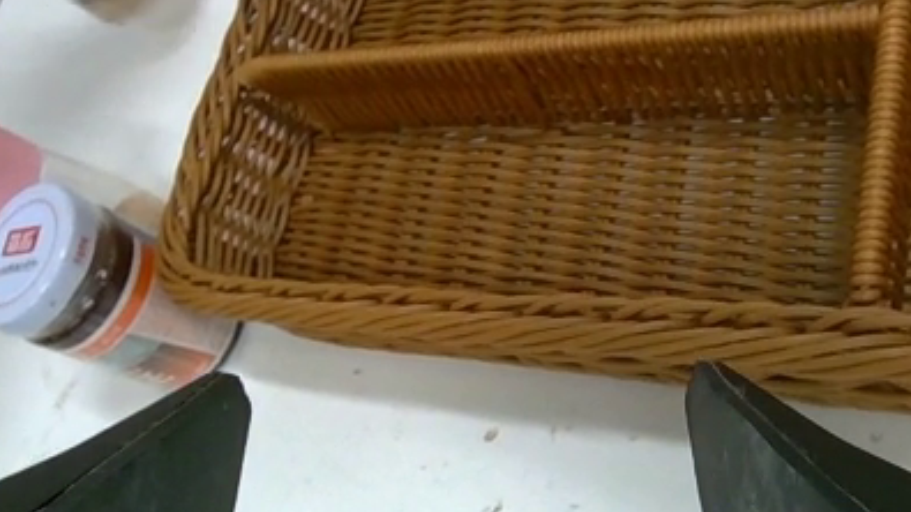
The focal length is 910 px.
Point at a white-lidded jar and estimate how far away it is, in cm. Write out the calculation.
Position in the image: (63, 273)
Edge pixels: (83, 359), (132, 227)
Size in the image = sqrt((132 - 83)^2 + (359 - 227)^2) = 141 px
True size ≈ 5.6 cm
Depth = focal length * true size / size in the image = 910 * 5.6 / 141 = 36.1 cm
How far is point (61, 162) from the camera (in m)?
0.424
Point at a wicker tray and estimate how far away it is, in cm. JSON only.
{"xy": [596, 211], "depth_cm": 33.2}
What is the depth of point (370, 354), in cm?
36.9
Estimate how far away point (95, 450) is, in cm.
10.6
